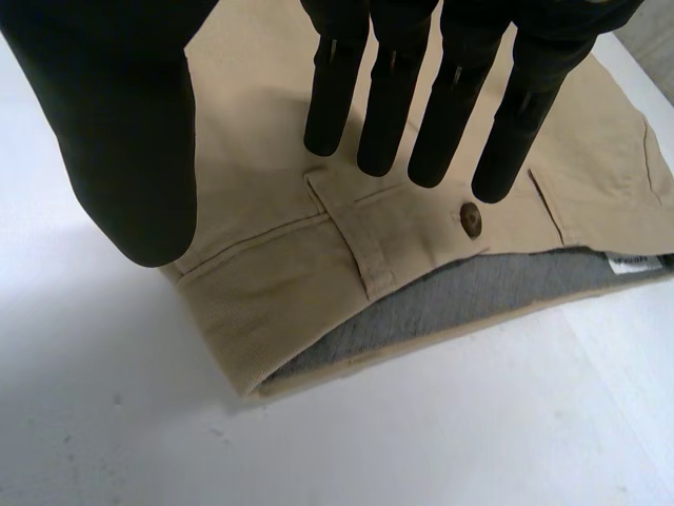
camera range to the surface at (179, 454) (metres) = 0.143
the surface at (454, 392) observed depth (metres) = 0.190
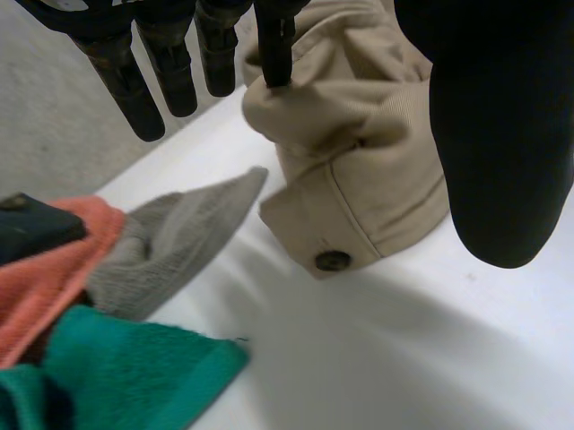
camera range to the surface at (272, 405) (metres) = 0.153
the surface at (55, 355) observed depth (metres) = 0.205
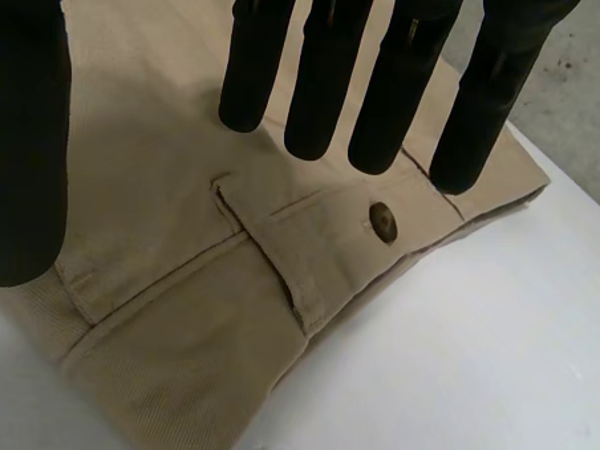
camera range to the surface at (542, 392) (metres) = 0.285
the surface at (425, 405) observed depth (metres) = 0.232
